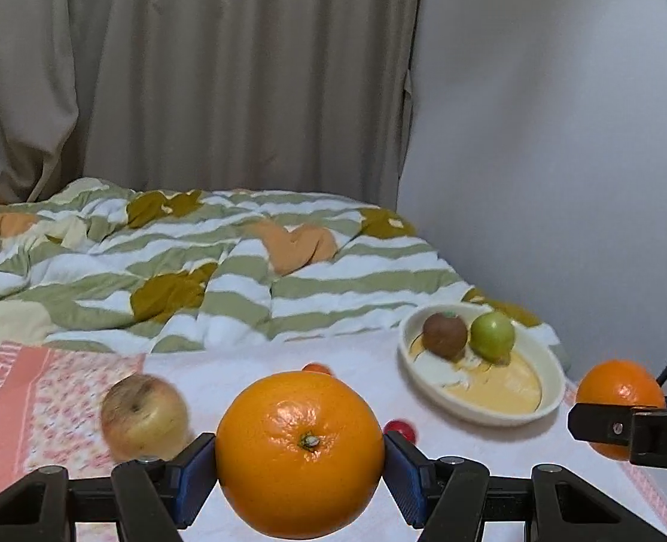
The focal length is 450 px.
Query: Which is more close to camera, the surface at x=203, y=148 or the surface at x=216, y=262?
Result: surface at x=216, y=262
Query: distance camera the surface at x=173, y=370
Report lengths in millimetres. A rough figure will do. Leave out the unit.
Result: 410
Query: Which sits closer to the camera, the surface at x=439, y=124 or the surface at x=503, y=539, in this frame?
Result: surface at x=503, y=539
